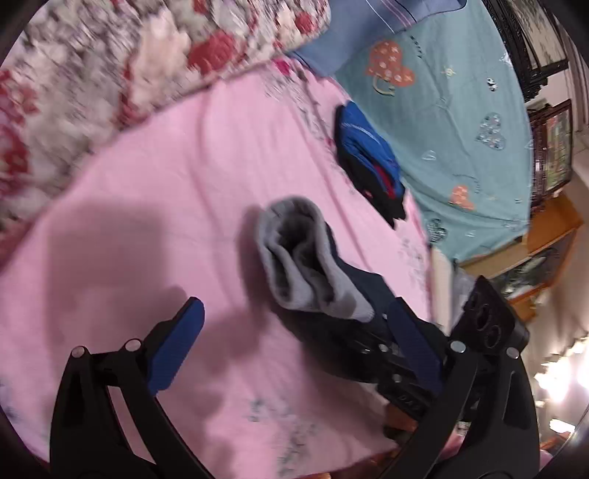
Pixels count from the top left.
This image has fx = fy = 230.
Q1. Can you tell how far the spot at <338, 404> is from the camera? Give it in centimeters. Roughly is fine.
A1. 19 centimeters

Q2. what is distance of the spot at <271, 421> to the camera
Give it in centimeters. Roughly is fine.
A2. 13 centimeters

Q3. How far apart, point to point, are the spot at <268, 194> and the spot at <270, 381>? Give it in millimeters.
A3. 186 millimeters

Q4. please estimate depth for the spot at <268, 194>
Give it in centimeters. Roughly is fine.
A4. 25 centimeters

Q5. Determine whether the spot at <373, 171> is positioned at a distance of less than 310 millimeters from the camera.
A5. nope

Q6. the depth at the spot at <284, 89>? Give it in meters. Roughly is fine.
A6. 0.36 meters

